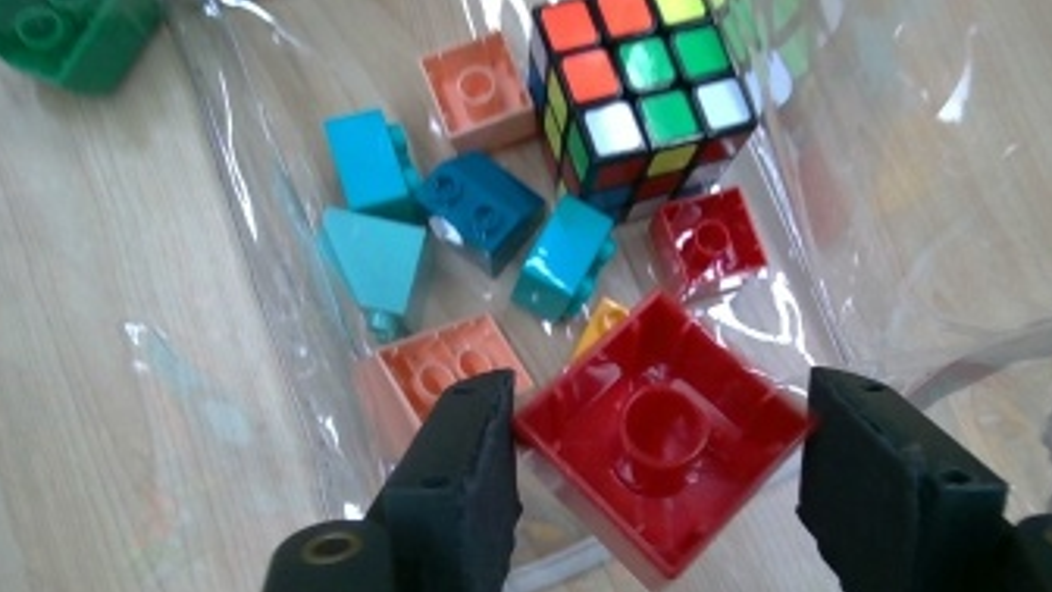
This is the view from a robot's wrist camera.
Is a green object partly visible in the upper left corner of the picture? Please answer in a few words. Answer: Yes, it is partly visible.
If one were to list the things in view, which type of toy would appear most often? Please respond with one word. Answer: Bricks
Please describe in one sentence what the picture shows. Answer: A black two-fingered gripper holds a red toy brick above a clear plastic bag, where a colour-puzzle cube and several toy bricks in assorted colours are lying.
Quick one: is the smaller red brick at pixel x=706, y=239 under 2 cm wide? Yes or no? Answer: no
